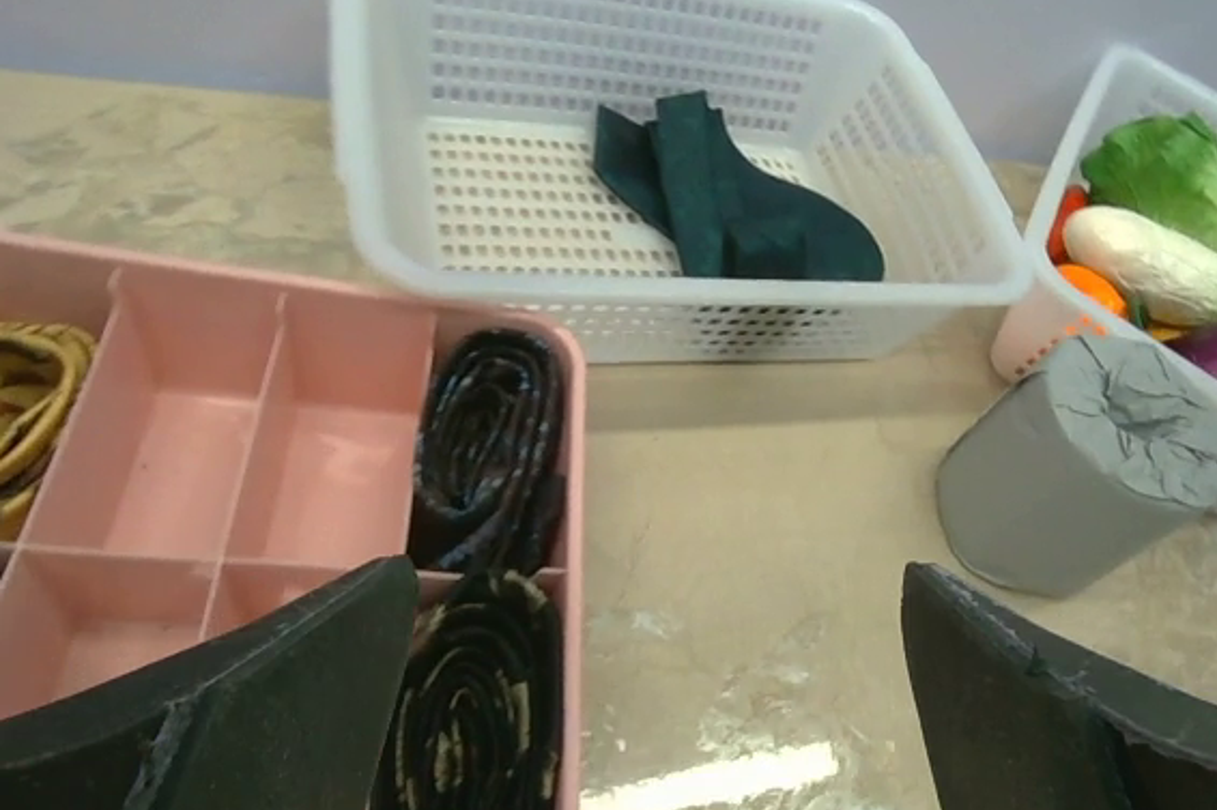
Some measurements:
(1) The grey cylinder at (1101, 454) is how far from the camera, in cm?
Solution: 38.3 centimeters
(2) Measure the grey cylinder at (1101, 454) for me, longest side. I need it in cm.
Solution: 14.6 centimeters
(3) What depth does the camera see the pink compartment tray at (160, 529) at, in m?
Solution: 0.343 meters
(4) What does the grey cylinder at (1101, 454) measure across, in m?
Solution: 0.100 meters
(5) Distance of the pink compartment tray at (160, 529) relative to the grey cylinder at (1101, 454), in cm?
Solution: 41.0 centimeters
